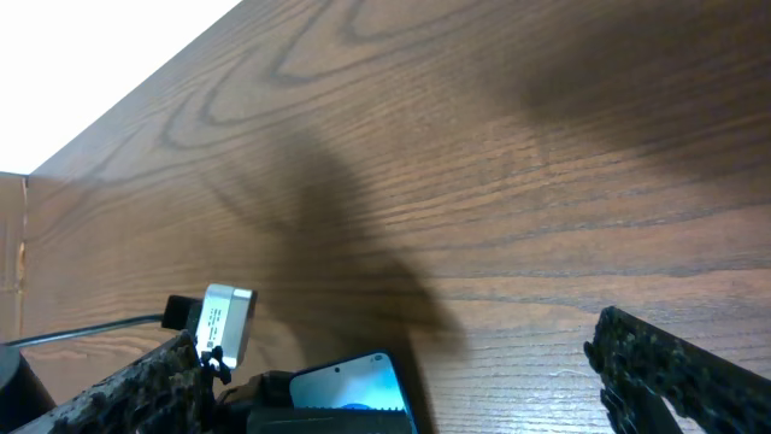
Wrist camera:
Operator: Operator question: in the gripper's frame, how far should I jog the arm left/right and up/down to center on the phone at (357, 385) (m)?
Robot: left: 0.016 and down: 0.133
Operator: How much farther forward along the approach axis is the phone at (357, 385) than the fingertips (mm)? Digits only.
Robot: 111
